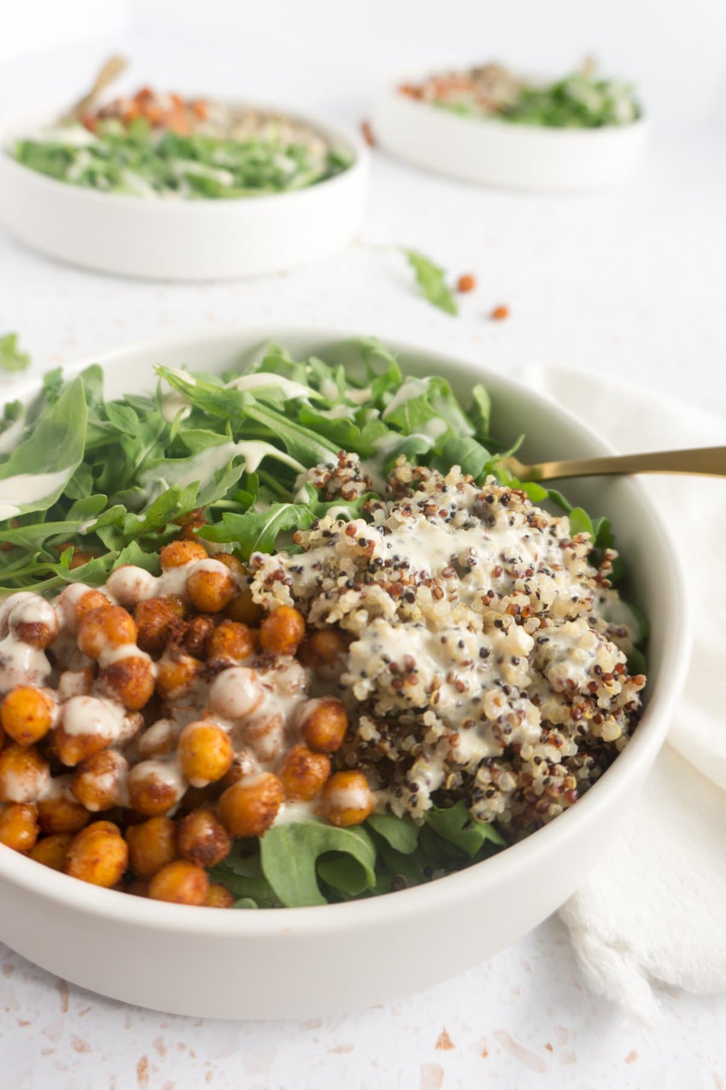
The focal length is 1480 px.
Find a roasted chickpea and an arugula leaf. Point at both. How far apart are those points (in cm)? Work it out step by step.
Roasted chickpea: at (98, 855), depth ≈ 29.3 cm
Arugula leaf: at (304, 856), depth ≈ 30.2 cm
Offset in the image plane ≈ 4.0 cm
Depth offset = 30.2 − 29.3 = 0.9 cm
Total distance = √(offset in the image plane² + depth offset²) = √(4.0² + 0.9²) = 4.1 cm
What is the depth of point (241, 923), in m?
0.277
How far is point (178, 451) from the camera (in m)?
0.385
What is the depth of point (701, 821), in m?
0.353
